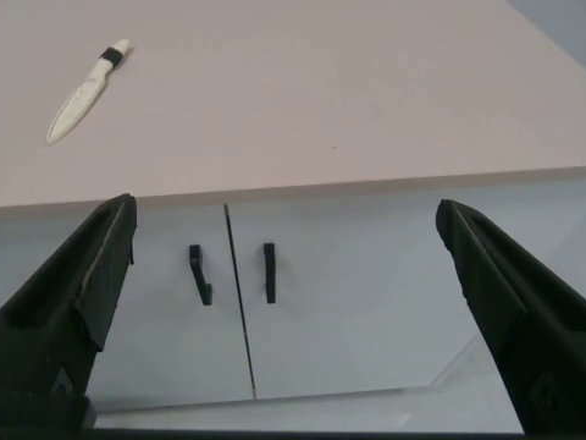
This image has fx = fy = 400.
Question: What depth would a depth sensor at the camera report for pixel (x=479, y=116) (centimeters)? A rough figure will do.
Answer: 45 centimeters

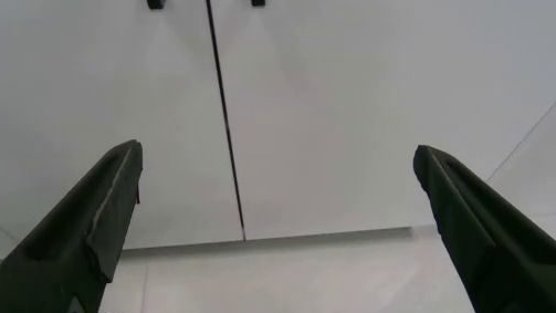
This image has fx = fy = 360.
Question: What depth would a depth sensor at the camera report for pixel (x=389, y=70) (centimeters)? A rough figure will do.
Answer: 38 centimeters

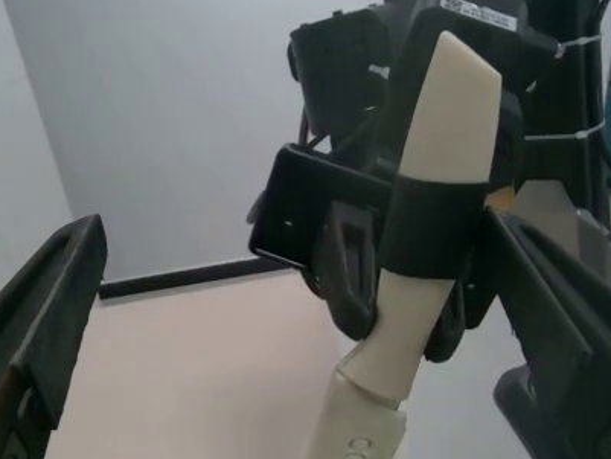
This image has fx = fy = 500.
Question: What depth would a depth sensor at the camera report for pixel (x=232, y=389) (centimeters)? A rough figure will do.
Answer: 64 centimeters

